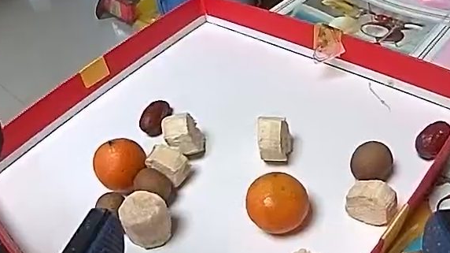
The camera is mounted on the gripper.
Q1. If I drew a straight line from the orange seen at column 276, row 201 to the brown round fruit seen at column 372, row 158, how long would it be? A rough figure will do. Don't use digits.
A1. Six centimetres

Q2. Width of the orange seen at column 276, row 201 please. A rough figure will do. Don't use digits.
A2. Three centimetres

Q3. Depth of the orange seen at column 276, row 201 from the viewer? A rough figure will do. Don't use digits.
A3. Twenty-four centimetres

